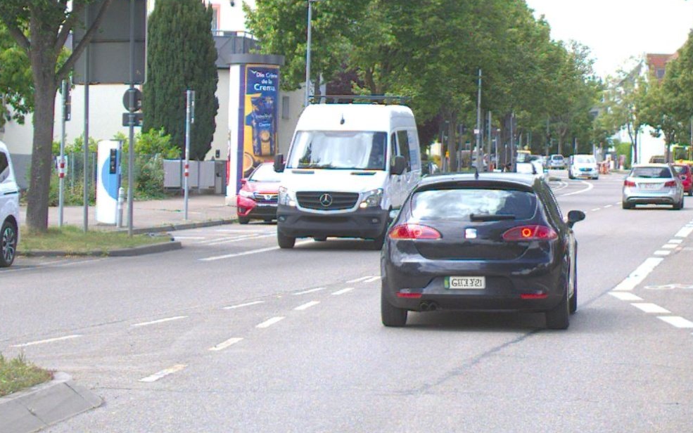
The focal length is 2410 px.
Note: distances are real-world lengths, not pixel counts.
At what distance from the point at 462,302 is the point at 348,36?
52808 millimetres

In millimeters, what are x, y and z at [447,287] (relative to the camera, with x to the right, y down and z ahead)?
(879, 609, 20922)

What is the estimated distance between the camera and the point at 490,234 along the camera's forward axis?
69.5ft

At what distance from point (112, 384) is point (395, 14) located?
5845cm

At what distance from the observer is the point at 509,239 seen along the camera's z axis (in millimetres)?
21174

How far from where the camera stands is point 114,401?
1468 centimetres

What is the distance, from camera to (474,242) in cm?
2104

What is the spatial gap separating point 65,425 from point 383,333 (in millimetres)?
8172

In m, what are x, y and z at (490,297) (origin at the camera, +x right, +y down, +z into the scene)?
(1.26, 0.70, 21.06)

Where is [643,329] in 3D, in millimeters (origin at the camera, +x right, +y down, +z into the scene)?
(2738, 1033, 22246)

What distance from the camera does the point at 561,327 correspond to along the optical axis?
21.5 metres

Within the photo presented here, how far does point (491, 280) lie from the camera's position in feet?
69.1

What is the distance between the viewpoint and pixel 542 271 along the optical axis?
21.1 meters

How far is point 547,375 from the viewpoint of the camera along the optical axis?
17.2m

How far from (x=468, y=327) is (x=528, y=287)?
137 centimetres

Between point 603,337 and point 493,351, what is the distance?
210 centimetres

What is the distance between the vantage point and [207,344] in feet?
64.6

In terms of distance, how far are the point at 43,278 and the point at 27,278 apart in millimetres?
243
